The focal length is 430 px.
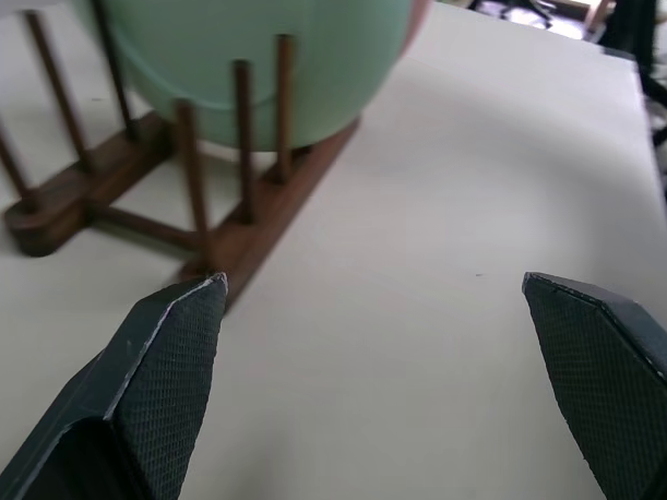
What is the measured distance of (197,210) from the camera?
0.591 feet

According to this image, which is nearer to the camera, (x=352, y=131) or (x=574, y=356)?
(x=574, y=356)

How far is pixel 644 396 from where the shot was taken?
2.46 inches

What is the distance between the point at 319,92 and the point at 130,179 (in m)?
0.122

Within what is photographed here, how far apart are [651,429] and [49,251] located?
9.58 inches

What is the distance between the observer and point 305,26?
0.197 meters

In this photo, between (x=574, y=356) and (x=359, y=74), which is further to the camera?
(x=359, y=74)

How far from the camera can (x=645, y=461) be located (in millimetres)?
62

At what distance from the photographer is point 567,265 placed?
248mm

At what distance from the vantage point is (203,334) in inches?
3.49

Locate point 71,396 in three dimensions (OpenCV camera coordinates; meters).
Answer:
(-0.036, 0.020, 0.059)

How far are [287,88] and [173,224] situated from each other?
97 millimetres

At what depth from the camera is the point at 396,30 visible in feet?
0.697

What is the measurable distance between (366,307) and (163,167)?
16.3 cm

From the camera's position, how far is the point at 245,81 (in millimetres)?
177

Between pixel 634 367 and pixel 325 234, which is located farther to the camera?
pixel 325 234

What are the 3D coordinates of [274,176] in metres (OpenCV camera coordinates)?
(-0.034, -0.043, 0.253)

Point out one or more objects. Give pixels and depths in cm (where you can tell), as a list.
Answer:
- matt green plate (248, 40)
- table (424, 260)
- wooden dish rack (195, 195): 17.6 cm
